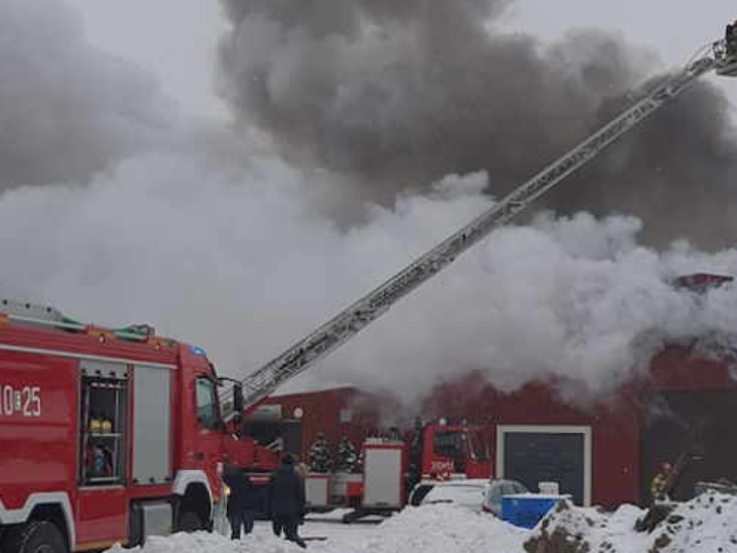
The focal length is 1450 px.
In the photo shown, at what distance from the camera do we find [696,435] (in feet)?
120

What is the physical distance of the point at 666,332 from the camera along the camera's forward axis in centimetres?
3663

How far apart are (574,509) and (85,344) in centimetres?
588

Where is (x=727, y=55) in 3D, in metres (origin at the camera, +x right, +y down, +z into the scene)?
(8.39, -5.16, 33.18)

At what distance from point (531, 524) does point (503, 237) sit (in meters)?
11.5

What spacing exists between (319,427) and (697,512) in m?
25.0

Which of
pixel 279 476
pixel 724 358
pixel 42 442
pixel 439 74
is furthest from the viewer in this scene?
pixel 439 74

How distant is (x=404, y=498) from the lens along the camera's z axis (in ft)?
107

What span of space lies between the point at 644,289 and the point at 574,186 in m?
8.79

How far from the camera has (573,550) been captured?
15.6m

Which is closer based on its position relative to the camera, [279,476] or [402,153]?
[279,476]

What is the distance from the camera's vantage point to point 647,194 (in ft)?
147

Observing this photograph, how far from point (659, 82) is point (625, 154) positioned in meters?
3.92

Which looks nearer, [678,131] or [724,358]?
[724,358]

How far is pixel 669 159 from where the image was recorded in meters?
44.9

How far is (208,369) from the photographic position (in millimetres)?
17981

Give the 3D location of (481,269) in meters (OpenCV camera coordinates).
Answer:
(2.89, -0.19, 36.90)

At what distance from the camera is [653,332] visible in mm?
36720

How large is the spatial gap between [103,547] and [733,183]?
111 ft

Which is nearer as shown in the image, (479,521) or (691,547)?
(691,547)

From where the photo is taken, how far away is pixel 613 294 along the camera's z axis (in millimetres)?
36209

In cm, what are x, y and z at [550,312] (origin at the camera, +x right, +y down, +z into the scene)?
(467, 91, 3687)

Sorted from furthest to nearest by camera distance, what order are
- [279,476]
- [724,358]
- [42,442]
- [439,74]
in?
[439,74], [724,358], [279,476], [42,442]
